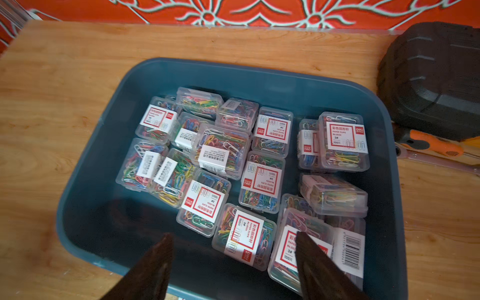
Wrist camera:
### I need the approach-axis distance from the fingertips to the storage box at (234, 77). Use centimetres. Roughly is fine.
21 centimetres.

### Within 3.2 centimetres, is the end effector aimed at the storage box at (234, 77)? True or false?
False.

